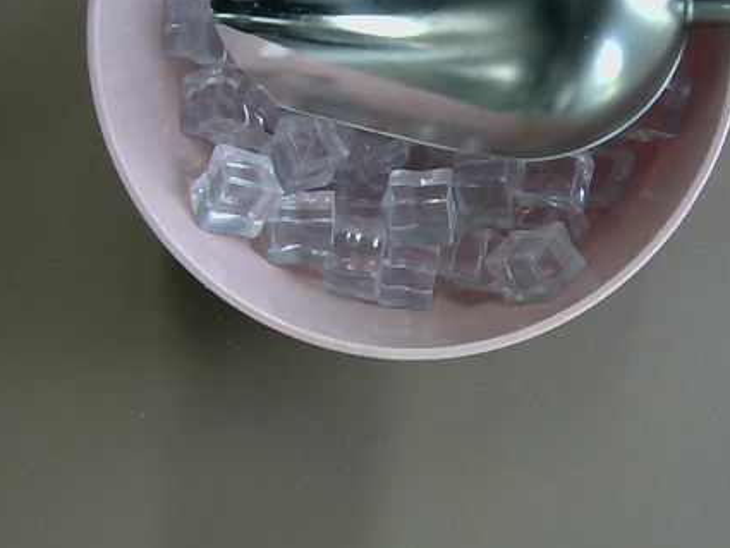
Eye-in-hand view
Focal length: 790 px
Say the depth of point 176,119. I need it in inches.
approx. 11.5 in
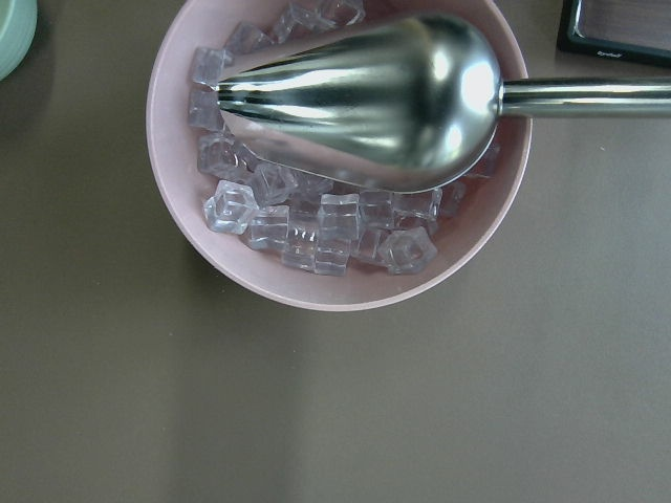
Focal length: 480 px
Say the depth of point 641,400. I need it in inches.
approx. 13.5 in
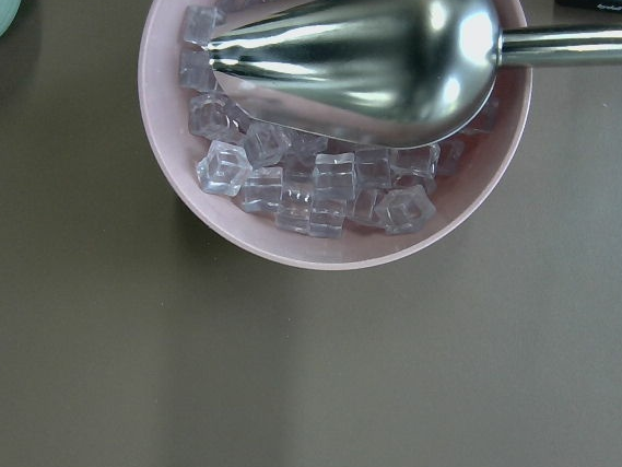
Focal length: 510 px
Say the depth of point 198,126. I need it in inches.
approx. 11.8 in
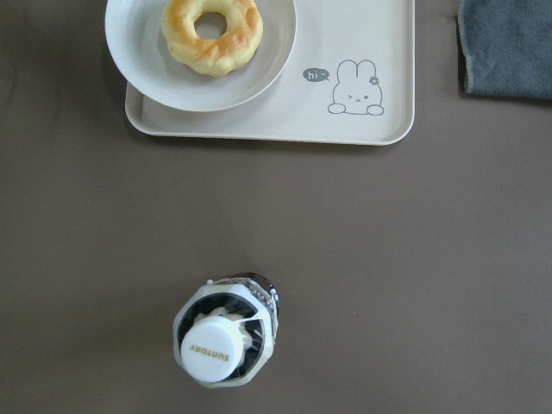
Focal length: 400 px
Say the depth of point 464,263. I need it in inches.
approx. 16.1 in
